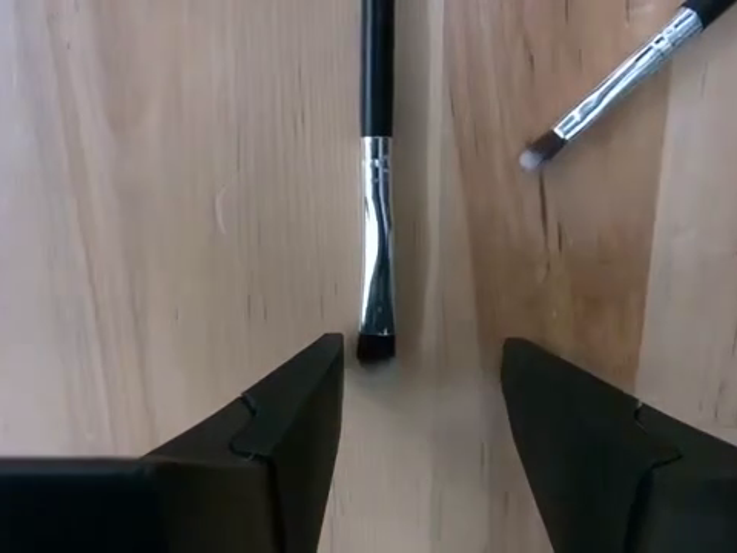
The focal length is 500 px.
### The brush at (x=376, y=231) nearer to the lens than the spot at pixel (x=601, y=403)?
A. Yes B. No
B

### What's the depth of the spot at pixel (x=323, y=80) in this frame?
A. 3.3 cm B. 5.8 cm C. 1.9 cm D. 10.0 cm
D

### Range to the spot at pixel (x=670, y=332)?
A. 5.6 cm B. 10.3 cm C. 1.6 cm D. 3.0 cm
B

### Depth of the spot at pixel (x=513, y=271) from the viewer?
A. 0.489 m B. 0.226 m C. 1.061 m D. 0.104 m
D

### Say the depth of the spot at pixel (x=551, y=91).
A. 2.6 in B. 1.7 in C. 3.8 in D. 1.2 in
C

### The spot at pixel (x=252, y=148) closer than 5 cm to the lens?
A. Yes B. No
B

